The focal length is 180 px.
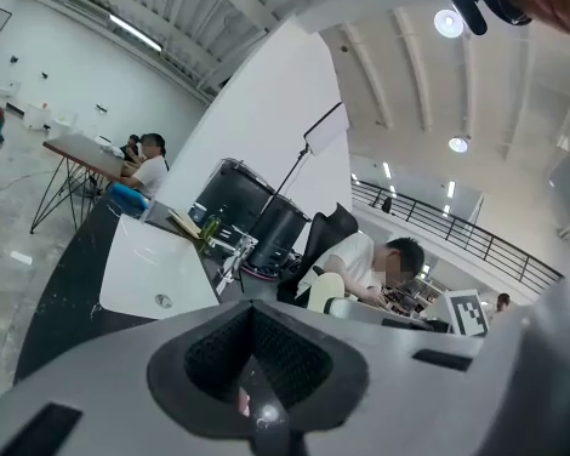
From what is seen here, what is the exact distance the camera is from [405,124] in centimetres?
557.4

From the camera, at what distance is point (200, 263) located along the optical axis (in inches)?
24.01

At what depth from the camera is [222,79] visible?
2515 millimetres

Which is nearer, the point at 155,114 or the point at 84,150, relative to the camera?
the point at 84,150

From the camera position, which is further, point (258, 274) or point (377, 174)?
point (377, 174)

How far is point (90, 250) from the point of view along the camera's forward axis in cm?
25.9

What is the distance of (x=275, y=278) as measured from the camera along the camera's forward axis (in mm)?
2680

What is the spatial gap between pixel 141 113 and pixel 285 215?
4.021m

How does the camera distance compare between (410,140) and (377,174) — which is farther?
(377,174)

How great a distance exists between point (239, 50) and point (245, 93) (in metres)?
1.428

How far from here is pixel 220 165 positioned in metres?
1.587

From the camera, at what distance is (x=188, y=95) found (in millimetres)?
3379

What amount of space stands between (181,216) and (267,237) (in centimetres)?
150.0

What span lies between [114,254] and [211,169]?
3.519 ft

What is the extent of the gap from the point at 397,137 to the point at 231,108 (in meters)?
6.993

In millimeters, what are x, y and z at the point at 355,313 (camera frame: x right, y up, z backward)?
(64, -75, -156)

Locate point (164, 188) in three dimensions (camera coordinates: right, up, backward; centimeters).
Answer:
(-84.4, 27.4, -109.2)

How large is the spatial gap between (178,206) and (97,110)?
392.5 centimetres

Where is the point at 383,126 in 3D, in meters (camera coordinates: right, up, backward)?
(3.892, 3.705, -6.179)

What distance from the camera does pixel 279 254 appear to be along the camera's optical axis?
2427mm

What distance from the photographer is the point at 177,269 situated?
0.497 m

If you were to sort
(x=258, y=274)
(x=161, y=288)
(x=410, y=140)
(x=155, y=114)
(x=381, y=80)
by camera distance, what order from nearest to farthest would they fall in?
(x=161, y=288)
(x=258, y=274)
(x=155, y=114)
(x=381, y=80)
(x=410, y=140)

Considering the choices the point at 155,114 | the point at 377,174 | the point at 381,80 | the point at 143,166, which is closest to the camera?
the point at 143,166
